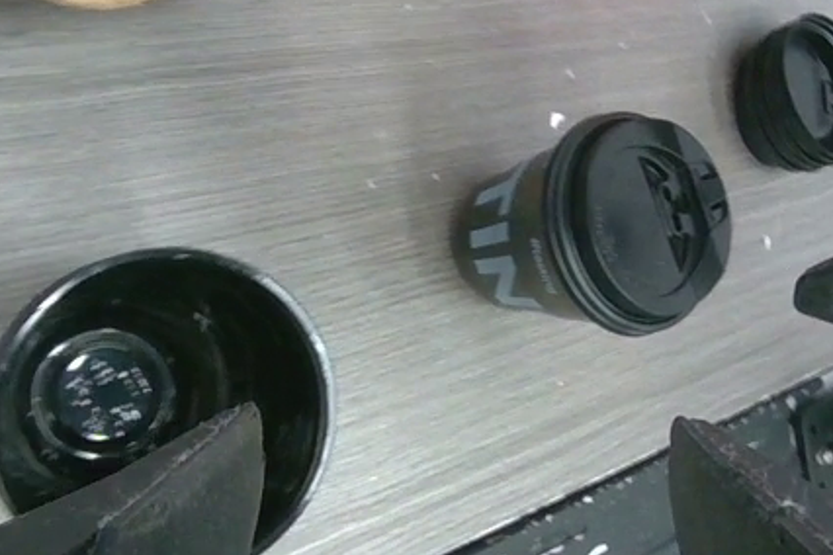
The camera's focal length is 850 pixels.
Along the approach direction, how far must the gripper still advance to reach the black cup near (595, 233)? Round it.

14 centimeters

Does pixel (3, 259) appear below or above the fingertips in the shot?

Above

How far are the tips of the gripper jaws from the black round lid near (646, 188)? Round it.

20 centimeters

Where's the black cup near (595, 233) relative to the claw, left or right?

Right

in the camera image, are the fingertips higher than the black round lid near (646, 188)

No

